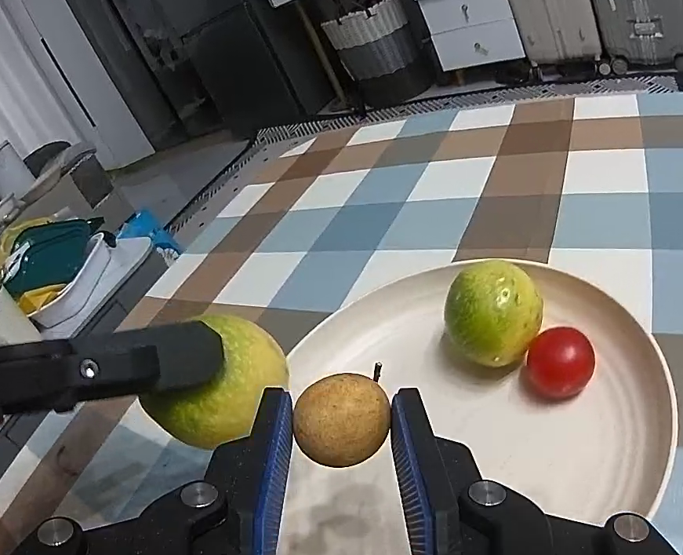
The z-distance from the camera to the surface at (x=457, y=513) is 75 millimetres.
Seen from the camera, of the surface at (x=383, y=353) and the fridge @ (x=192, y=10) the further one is the fridge @ (x=192, y=10).
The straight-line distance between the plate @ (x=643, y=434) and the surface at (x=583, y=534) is 123 millimetres.
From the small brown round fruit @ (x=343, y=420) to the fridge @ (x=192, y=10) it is 2473 millimetres.
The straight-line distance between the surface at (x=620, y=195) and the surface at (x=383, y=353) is 201 millimetres.
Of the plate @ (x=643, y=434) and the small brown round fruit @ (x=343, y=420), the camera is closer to the small brown round fruit.
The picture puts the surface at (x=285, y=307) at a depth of 350 millimetres.
